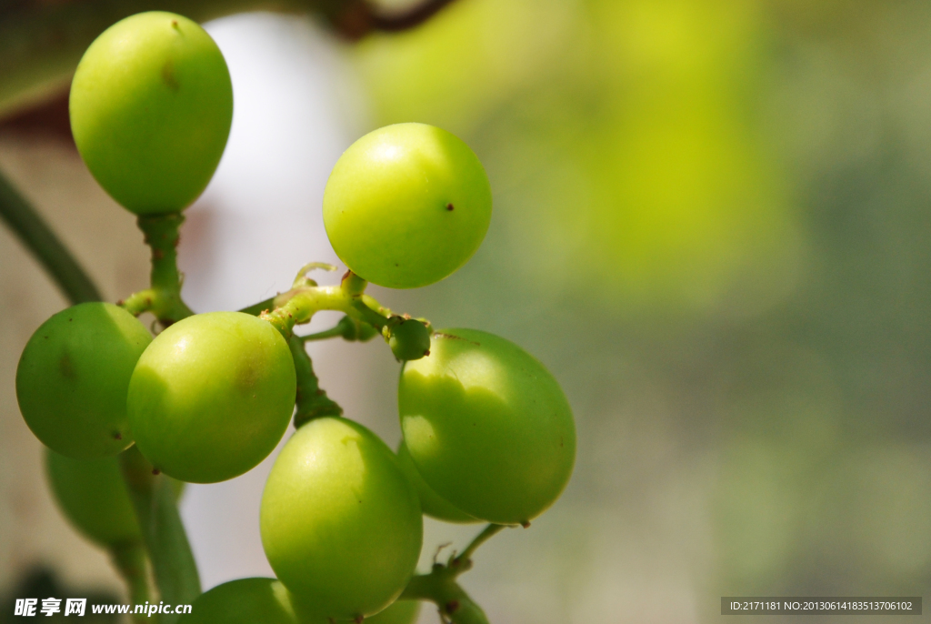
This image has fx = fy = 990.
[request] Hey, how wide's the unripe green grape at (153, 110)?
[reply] About 15 mm.
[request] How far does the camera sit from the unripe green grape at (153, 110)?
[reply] About 89 mm.
